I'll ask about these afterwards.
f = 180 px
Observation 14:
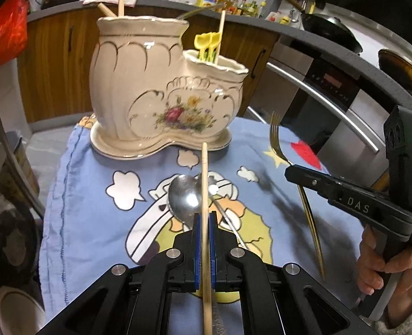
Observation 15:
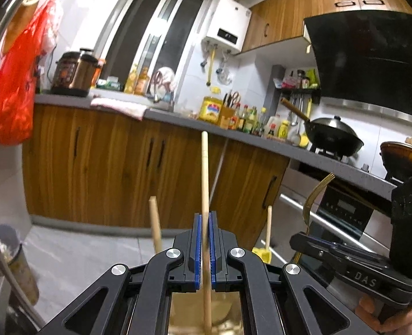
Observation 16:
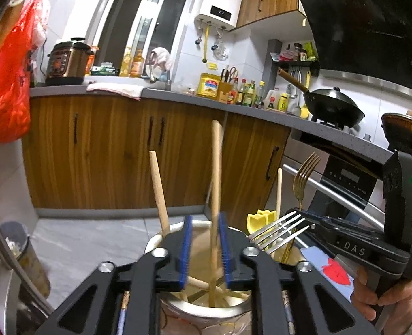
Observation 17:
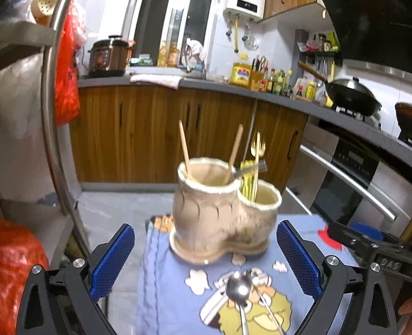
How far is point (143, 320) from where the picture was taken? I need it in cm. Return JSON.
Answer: {"estimate_cm": 15.5}
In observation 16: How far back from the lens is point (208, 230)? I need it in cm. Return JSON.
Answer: {"estimate_cm": 13.6}
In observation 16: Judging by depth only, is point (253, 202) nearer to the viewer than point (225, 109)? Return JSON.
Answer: {"estimate": true}
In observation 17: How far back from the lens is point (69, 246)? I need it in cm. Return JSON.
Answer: {"estimate_cm": 52.4}
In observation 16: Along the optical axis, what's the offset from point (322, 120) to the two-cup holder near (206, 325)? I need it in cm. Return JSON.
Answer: {"estimate_cm": -67.6}
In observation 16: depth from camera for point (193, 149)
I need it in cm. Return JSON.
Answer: {"estimate_cm": 103.1}
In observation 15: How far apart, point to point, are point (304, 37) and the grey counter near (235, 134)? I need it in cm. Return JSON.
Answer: {"estimate_cm": 81.5}
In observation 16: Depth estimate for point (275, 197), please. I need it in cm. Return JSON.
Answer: {"estimate_cm": 69.0}
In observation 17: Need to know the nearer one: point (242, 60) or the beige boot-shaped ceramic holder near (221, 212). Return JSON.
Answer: {"estimate": "beige boot-shaped ceramic holder near (221, 212)"}
